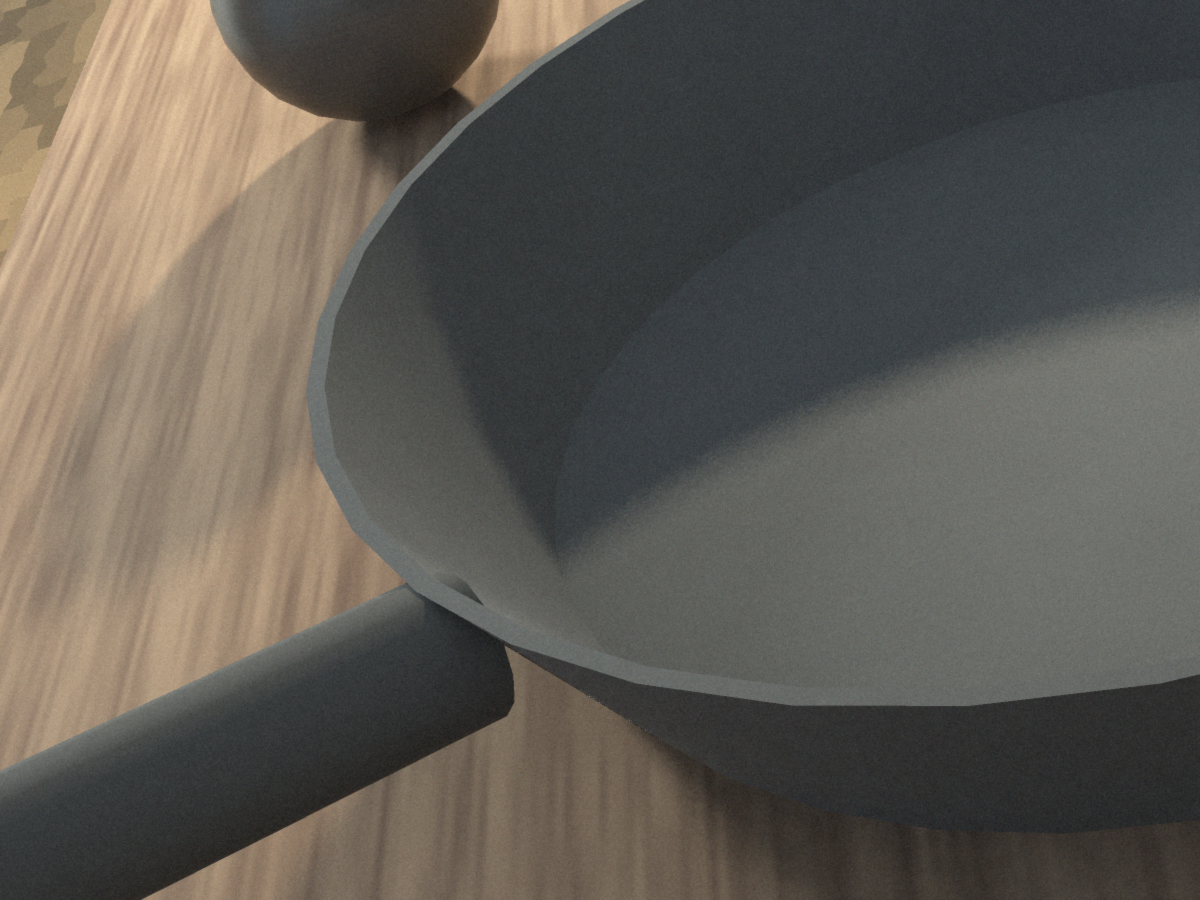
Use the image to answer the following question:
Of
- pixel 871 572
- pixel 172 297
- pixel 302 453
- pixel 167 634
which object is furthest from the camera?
pixel 172 297

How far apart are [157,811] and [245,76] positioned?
33.9 centimetres

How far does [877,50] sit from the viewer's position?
0.452 metres

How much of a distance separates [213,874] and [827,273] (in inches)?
6.14

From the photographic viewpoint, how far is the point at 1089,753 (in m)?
0.276

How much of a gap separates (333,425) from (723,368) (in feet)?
0.276

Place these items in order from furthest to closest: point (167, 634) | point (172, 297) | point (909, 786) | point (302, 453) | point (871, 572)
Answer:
1. point (172, 297)
2. point (302, 453)
3. point (167, 634)
4. point (871, 572)
5. point (909, 786)

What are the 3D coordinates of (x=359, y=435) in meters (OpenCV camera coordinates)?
(-0.036, -0.002, 0.358)

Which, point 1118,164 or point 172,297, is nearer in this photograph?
point 1118,164

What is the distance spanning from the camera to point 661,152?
17.37 inches

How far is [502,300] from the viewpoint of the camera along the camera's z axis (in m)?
0.413

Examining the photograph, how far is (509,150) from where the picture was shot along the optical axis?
0.426 meters

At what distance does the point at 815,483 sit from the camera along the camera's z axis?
0.375 m

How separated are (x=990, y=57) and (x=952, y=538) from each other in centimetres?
13.3

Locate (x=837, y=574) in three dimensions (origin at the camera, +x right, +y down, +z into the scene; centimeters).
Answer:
(3.6, 1.9, 35.5)

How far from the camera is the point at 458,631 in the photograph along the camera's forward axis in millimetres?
308

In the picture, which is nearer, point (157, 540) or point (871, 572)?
point (871, 572)

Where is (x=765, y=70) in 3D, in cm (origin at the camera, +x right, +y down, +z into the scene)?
(3.1, -7.2, 45.0)

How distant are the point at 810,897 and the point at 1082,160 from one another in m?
0.175

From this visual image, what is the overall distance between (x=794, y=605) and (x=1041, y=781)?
73 millimetres

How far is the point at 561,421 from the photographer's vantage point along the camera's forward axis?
408 mm

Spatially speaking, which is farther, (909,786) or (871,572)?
(871,572)

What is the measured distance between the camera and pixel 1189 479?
34.8 cm
